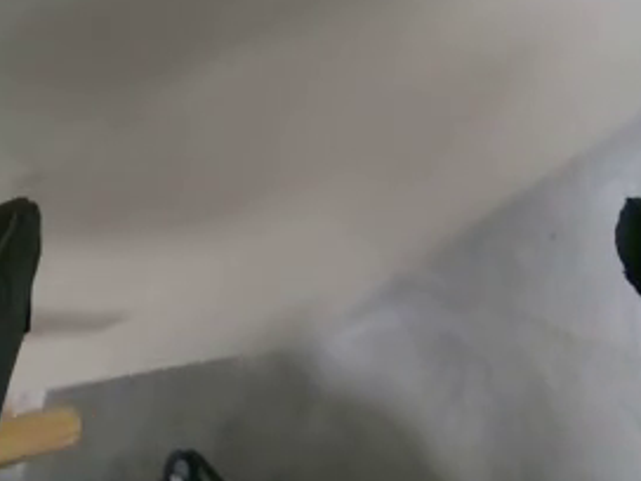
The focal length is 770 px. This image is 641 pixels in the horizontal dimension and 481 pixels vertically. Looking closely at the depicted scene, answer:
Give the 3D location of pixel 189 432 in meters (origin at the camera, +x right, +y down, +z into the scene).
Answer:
(-0.134, 0.196, 0.786)

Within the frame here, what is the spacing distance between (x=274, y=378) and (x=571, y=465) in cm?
28.6

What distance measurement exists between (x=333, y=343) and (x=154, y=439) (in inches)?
8.43

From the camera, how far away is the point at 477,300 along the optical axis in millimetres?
744

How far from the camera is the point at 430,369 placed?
745 mm

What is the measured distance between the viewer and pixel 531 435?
2.368ft

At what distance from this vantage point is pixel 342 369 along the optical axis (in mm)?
762

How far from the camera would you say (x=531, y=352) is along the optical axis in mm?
729

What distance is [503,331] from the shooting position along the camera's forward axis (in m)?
0.736

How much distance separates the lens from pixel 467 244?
2.464 feet

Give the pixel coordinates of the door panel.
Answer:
[116,27]

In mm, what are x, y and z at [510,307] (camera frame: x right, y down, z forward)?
(176, 63, 737)

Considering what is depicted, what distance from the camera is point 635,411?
0.707 meters
